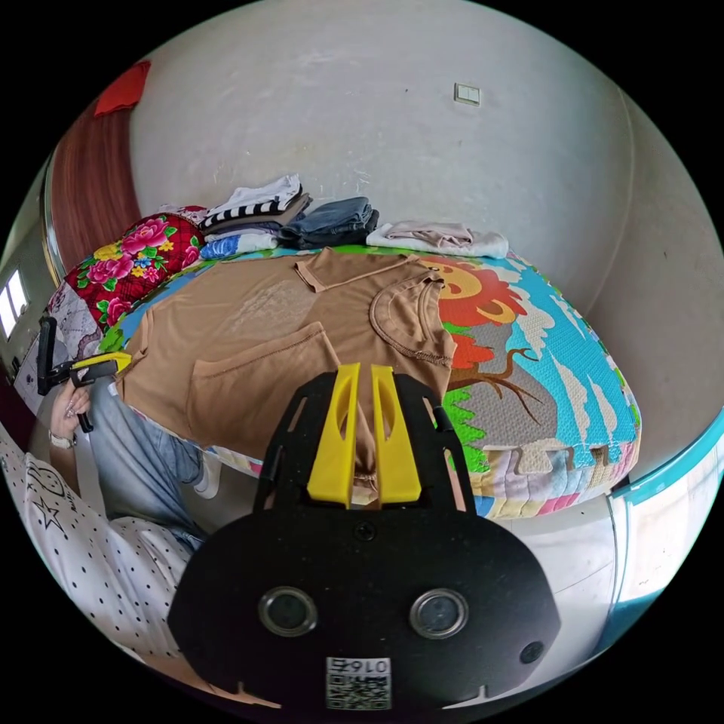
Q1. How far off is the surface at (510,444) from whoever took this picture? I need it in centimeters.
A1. 23.6

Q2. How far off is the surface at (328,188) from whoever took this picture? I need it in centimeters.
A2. 100.1

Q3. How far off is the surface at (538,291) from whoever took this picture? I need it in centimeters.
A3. 53.2

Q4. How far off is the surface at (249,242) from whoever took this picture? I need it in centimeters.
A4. 87.8

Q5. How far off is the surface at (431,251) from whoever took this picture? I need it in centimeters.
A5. 76.4

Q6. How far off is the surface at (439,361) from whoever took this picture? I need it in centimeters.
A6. 32.8

